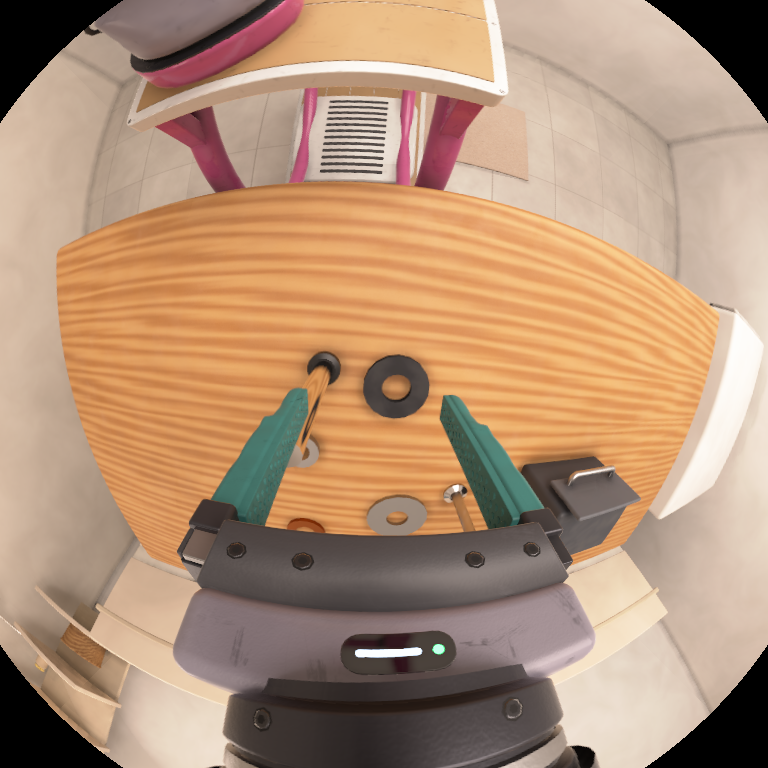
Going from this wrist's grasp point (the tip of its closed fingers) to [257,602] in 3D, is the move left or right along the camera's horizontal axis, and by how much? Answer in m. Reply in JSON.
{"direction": "left", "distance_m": 0.018}

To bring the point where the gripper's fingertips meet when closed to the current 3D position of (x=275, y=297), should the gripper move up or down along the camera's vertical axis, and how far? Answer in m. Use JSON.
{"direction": "up", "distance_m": 0.123}

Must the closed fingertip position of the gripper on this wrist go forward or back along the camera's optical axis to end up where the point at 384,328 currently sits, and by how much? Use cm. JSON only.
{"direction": "forward", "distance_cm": 18.5}

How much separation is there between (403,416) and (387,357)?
0.288 ft

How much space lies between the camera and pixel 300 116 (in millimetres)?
625

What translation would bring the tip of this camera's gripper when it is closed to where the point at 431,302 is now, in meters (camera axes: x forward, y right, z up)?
(0.176, 0.066, 0.117)

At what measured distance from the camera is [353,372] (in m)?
0.37

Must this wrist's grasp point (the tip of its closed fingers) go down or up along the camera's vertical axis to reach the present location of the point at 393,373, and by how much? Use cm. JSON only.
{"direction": "up", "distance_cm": 2.6}

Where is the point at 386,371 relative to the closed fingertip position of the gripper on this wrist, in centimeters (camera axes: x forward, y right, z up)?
(19.5, 0.9, 2.9)

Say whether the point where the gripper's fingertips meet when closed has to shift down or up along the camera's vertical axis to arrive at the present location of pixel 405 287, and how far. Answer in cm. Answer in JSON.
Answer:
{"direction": "up", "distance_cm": 13.3}

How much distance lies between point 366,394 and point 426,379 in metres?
0.08

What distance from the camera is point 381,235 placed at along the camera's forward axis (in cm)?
31.1

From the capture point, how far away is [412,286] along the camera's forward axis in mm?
336

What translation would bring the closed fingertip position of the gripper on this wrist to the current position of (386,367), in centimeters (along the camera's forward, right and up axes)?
(19.3, 0.8, 3.4)

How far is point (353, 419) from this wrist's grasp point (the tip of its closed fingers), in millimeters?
235

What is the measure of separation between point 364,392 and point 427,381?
85 millimetres

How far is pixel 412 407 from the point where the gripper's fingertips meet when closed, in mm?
221

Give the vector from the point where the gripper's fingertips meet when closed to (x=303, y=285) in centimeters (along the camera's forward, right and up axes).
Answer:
(15.9, -9.6, 13.6)

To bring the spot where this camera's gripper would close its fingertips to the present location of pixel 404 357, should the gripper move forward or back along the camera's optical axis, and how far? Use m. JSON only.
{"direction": "forward", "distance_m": 0.190}

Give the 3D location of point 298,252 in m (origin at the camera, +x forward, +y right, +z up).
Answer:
(0.311, -0.107, 0.164)
